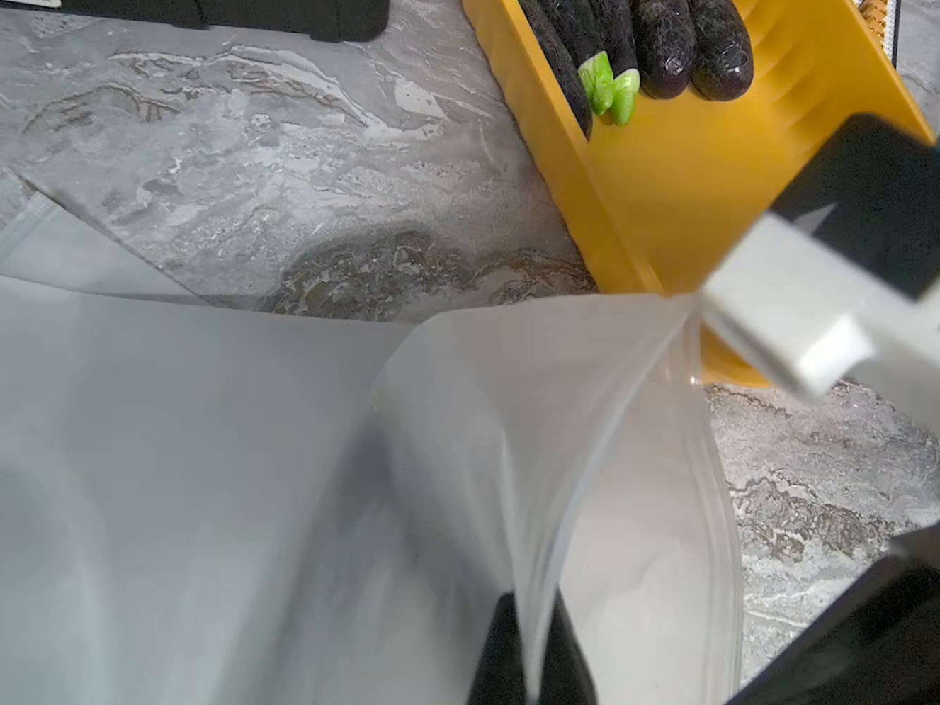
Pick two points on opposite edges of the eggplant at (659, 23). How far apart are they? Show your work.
Physical span: about 3.8 cm
Edge pixels: (633, 27), (692, 19)
Span in pixels = sqrt((692 - 633)^2 + (27 - 19)^2) = 60 px
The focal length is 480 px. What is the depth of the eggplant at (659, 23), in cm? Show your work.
Distance from the camera = focal length * physical span / span in pixels = 480 * 3.8 / 60 = 30.4 cm
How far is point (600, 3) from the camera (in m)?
0.307
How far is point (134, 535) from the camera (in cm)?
19.4
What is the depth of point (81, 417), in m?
0.201
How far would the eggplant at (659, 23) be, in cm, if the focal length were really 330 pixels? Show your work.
Distance from the camera = focal length * physical span / span in pixels = 330 * 3.8 / 60 = 20.9 cm
